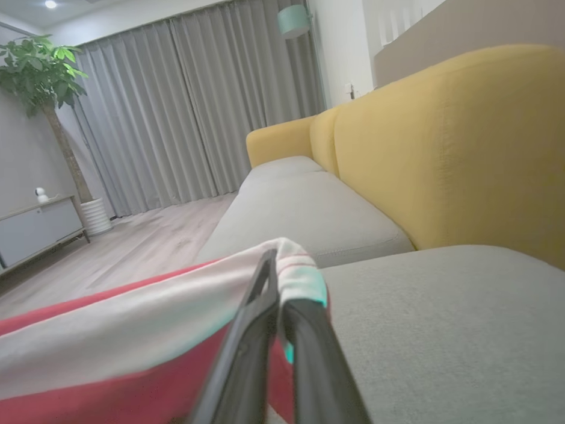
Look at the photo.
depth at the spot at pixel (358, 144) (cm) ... 111.6
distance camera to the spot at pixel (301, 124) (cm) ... 286.5
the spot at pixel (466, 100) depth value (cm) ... 54.4
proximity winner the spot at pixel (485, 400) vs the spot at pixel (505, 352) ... spot at pixel (485, 400)
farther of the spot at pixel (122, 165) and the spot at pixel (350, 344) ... spot at pixel (122, 165)
